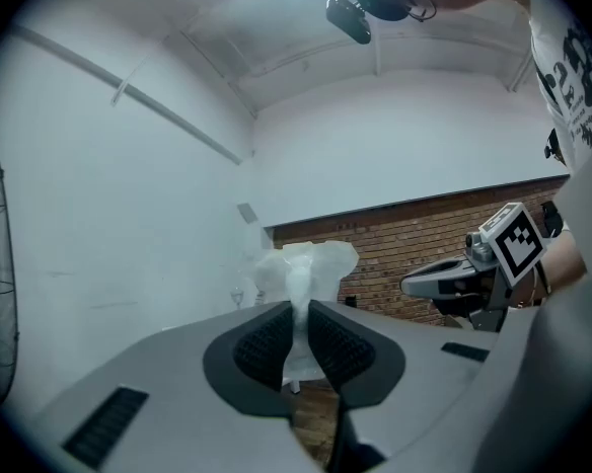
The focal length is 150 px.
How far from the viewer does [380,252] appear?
141.9 cm

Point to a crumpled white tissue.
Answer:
(297, 272)

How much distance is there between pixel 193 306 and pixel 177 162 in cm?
112.1

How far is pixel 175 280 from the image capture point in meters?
0.90

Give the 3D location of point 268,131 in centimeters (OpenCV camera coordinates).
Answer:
(-40.6, -149.0, 187.3)

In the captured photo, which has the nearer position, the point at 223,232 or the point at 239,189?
the point at 223,232

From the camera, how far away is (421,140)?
116.6cm

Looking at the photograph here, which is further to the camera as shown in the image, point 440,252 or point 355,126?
point 355,126

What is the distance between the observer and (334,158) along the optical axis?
150.3 centimetres

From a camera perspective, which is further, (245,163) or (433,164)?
(245,163)

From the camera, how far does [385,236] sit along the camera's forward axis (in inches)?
55.62

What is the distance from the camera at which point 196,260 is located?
1081 mm

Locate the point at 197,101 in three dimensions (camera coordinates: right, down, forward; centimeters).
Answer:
(-97.5, -128.5, 101.5)

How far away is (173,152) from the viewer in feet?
3.03

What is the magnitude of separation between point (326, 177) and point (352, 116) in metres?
0.88

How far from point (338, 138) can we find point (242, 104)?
4.956 feet

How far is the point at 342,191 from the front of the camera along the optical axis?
4.754 ft

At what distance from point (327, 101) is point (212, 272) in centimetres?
242.8
